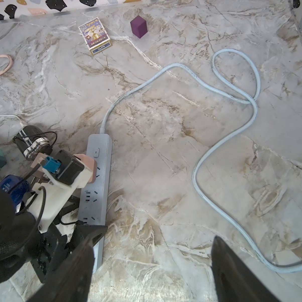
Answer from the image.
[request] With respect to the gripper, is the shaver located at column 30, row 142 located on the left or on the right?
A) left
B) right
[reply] A) left
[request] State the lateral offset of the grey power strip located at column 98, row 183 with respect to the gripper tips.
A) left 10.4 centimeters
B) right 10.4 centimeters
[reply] A) left 10.4 centimeters
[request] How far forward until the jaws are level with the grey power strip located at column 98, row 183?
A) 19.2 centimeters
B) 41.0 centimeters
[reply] A) 19.2 centimeters
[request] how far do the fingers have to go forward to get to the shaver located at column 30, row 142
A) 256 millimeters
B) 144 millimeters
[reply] A) 256 millimeters
